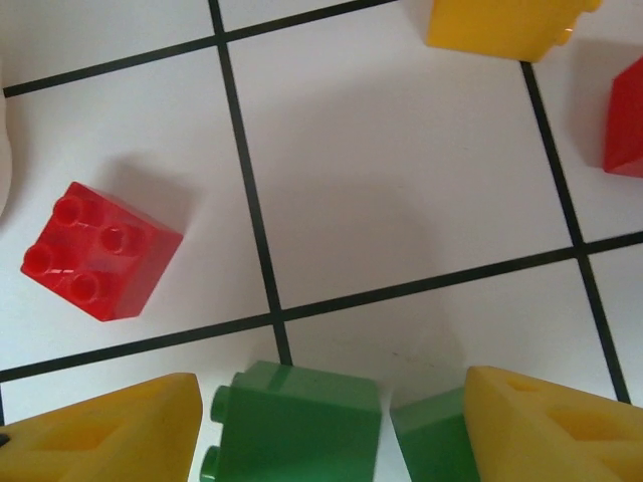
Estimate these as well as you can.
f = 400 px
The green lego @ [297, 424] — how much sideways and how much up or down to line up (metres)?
left by 0.008 metres / down by 0.009 metres
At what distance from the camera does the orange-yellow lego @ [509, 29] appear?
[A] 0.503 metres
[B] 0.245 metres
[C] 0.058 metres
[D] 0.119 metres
[D] 0.119 metres
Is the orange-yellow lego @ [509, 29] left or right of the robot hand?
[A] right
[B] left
[A] right
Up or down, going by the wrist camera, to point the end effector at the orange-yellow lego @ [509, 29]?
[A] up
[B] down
[A] up
